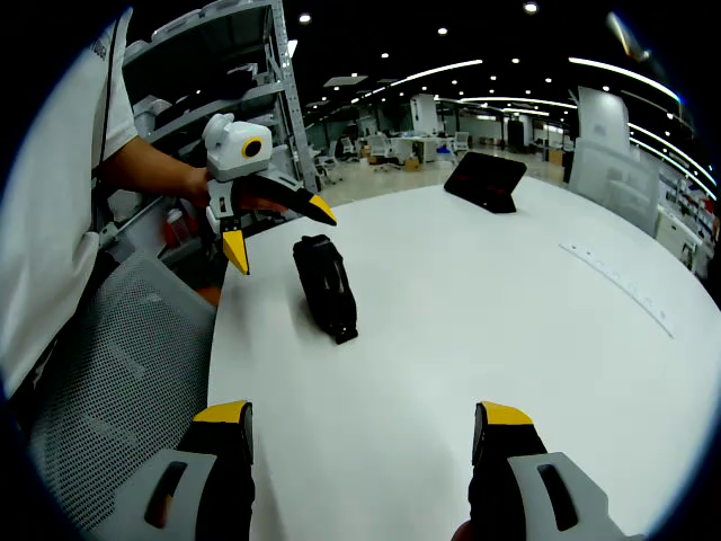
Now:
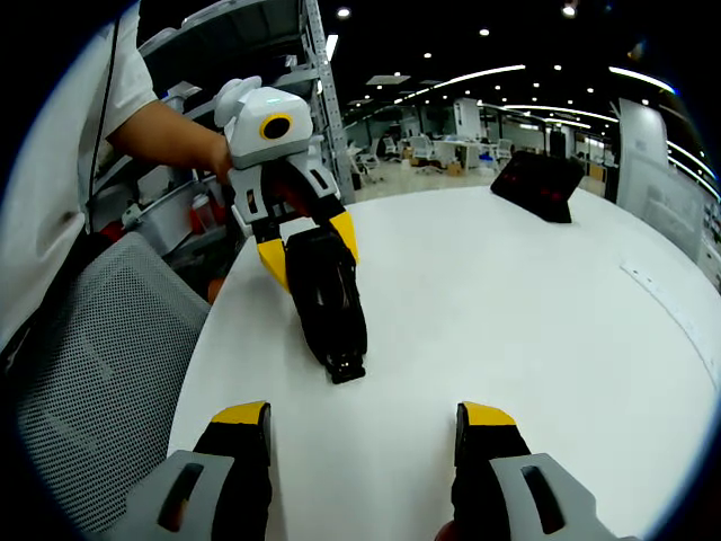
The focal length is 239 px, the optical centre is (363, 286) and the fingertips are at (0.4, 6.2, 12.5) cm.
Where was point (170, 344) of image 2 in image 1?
[188, 342]
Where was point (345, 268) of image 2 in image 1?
[340, 265]
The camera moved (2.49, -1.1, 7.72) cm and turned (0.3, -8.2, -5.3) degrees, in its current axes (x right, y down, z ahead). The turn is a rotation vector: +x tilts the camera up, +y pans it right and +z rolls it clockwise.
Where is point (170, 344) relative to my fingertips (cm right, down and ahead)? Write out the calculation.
Match in image 1: (188, 342)
Lens distortion: too large to triangulate
Depth by eye ≈ 20.9 cm
Right of the camera ≈ -22.8 cm
Down from the camera ≈ 6.9 cm
From the fingertips = (right, down, depth) − fingertips = (-22.8, 6.9, 20.9) − (0.4, 6.2, 12.5) = (-23.2, 0.7, 8.4) cm
Would closing now pinch that exact spot? no
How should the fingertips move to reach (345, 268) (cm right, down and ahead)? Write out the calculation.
Match in image 1: (340, 265)
Lens distortion: small
With the camera's turn undone = (340, 265) rotated by (-0.3, 8.2, 5.3) degrees = (376, 266)
Shift in x = 376 − 345 = 31 px
Pixels from centre = 376 − 363 = 13 px
Depth = (focal length × move right − pixels from centre × move ahead) / shift = (239 × 2.49 − 13 × 7.72) / 31 = (595.11 − 100.36) / 31 = 494.75 / 31 = 16.0 cm
Right of the camera = (x − centre x) × depth / focal length = (345 − 363) × 16.0 / 239 = -1.2 cm
Down from the camera = (y − centre y) × depth / focal length = (268 − 286) × 16.0 / 239 = -1.2 cm
From the fingertips = (right, down, depth) − fingertips = (-1.2, -1.2, 16.0) − (0.4, 6.2, 12.5) = (-1.6, -7.4, 3.5) cm
Would closing now pinch that exact spot? no
